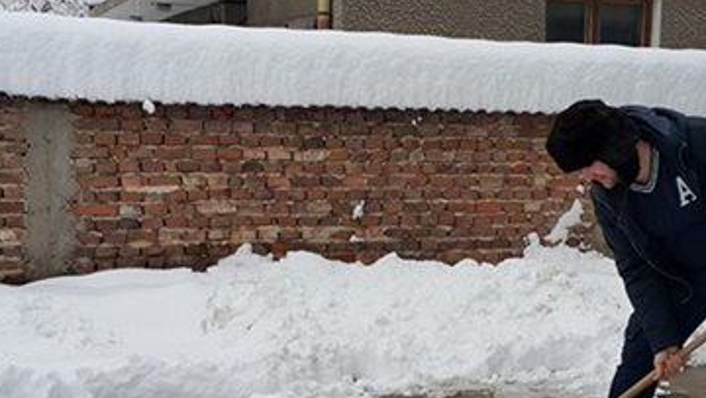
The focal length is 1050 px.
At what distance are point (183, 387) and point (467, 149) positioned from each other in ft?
9.07

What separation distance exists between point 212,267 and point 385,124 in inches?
55.7

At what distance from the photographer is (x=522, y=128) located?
7050 mm

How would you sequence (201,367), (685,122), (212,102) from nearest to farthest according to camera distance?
(685,122) < (201,367) < (212,102)

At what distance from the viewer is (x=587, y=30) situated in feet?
33.6

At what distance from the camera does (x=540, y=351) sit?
5617 mm

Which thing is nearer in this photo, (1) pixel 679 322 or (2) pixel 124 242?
(1) pixel 679 322

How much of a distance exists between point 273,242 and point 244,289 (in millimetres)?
713

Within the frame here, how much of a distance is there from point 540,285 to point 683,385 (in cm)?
124

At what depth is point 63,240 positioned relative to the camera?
20.8 ft

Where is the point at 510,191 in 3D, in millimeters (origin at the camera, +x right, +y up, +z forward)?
(1069, 54, 7060)

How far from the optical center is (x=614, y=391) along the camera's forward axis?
411 cm

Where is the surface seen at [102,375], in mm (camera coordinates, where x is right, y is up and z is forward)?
(-1146, -817, 4966)

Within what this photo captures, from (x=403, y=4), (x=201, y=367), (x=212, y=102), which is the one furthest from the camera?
(x=403, y=4)

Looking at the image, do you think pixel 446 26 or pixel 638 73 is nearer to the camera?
pixel 638 73

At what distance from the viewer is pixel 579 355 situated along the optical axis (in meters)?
5.67

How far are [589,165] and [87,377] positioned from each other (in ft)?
8.74

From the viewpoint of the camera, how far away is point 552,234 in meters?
7.16

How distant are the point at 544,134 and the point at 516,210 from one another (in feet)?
1.83

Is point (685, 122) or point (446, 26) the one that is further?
point (446, 26)

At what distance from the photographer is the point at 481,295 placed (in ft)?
20.1

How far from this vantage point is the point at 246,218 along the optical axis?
21.7ft

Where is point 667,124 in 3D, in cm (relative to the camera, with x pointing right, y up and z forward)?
(110, 26, 360)
